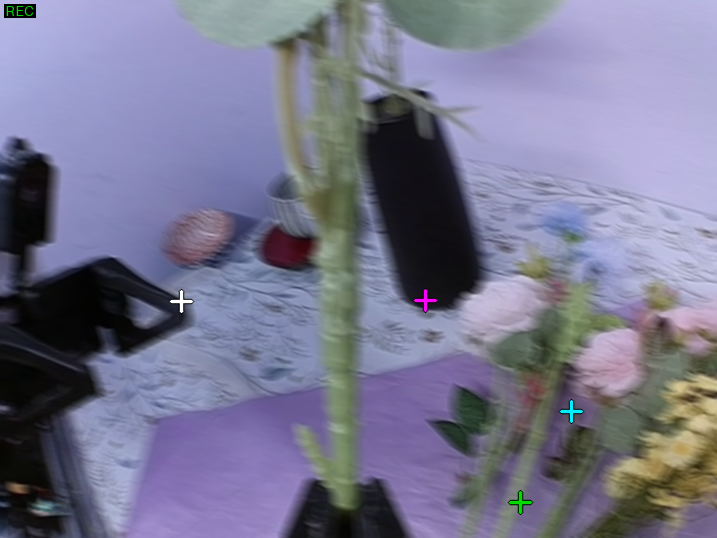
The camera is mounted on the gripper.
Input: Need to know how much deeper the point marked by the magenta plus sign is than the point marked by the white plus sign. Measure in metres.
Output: 0.207 metres.
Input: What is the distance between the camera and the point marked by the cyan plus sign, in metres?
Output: 0.310 metres.
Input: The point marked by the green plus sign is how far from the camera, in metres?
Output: 0.280 metres.
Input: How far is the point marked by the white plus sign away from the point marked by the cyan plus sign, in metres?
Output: 0.296 metres.
